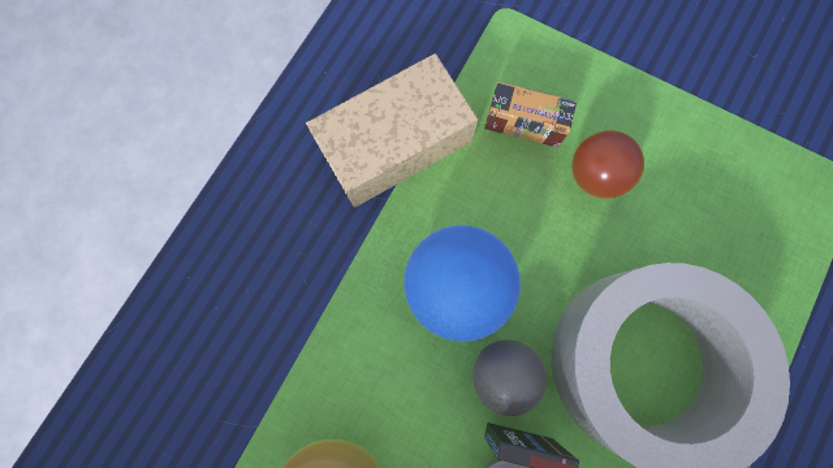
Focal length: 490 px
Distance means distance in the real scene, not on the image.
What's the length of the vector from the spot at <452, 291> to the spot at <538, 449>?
9.3 cm
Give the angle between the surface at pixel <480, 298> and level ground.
23 deg
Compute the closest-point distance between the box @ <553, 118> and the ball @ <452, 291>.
7.6 cm
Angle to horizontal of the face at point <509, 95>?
0 deg
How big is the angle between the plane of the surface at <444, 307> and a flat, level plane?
36 deg
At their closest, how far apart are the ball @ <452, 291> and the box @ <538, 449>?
5.1 cm
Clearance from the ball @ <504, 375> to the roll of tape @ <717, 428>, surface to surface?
1.0 cm
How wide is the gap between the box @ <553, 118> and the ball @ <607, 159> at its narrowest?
1.0 cm
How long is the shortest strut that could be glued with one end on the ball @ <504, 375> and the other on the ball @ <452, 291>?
0.7 cm
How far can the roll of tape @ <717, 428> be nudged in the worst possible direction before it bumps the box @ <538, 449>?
1.7 cm
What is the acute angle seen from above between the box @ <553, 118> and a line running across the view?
15 deg
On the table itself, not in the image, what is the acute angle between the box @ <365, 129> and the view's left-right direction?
30 deg
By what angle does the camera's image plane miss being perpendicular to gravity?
11 deg
